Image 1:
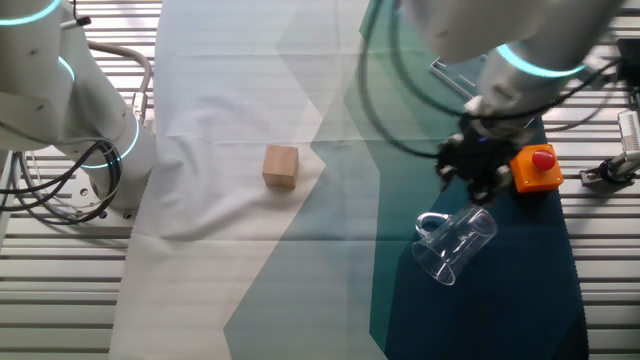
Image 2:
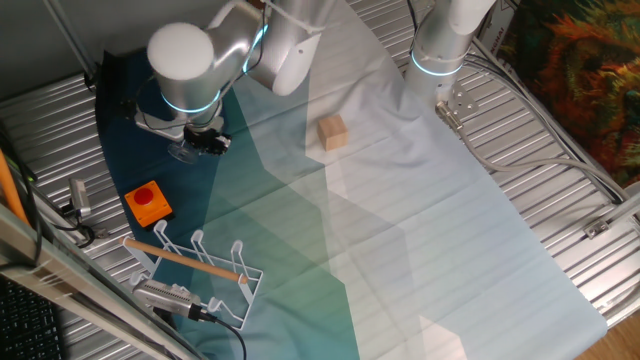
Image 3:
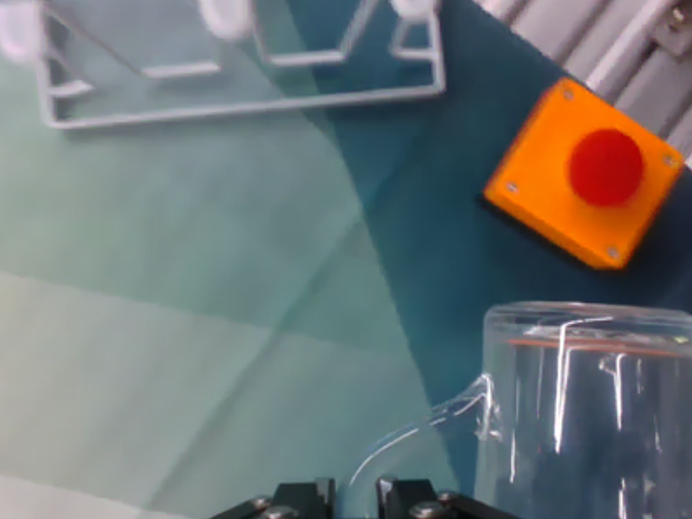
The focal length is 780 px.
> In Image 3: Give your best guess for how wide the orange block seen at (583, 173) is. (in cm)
Around 8.6 centimeters, I'd say.
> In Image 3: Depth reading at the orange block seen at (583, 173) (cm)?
Estimated at 44.1 centimeters.
